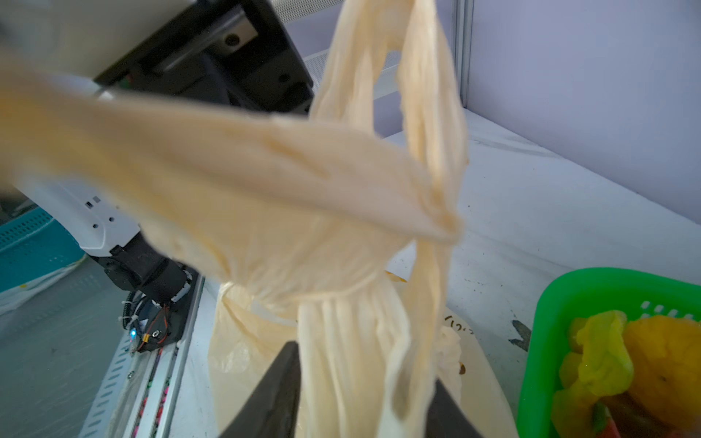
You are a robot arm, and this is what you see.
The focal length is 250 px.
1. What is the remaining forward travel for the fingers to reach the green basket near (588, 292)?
9.4 cm
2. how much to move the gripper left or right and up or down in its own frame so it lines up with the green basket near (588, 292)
20.9 cm right, 6.5 cm down
